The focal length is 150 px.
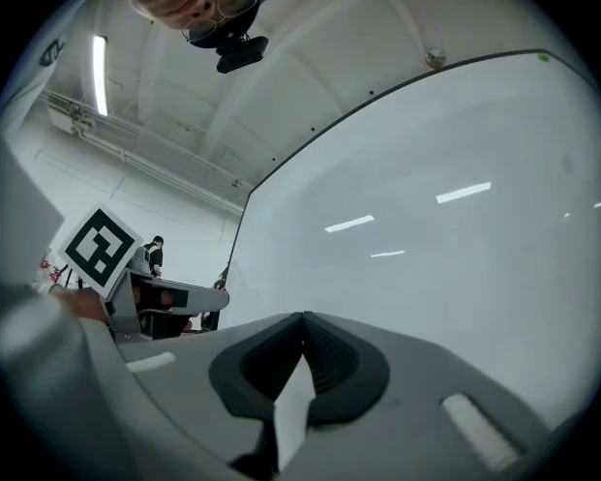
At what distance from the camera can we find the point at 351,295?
0.168 m

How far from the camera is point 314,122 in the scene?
1.917m

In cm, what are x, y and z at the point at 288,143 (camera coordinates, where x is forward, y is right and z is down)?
(232.8, -21.4, -172.6)

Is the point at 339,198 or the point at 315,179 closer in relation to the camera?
the point at 339,198

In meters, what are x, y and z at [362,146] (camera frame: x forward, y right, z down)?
(0.230, 0.114, -0.174)

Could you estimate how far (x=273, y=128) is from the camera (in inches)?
81.39

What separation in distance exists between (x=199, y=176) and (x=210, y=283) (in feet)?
7.291

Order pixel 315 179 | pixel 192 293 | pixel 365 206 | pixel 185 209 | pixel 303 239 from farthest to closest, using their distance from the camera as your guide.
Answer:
pixel 185 209 > pixel 315 179 > pixel 303 239 > pixel 365 206 > pixel 192 293

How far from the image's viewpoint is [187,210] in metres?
2.447

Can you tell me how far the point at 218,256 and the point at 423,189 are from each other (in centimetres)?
321.5

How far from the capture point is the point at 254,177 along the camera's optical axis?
10.328 feet

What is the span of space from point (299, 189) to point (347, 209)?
166 mm

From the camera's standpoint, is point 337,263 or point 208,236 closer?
point 337,263

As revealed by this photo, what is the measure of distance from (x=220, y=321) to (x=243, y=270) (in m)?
0.253

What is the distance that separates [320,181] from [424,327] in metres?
0.288

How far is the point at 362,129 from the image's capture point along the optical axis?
24.4 centimetres

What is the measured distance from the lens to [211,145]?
2.329 m

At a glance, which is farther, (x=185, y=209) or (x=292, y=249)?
(x=185, y=209)

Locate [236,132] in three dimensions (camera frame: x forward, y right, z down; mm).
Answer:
(2121, -1137, -1909)

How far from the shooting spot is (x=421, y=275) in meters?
0.118

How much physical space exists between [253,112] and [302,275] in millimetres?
2692

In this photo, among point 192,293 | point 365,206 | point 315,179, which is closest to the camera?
point 192,293

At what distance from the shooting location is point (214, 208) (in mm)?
2833
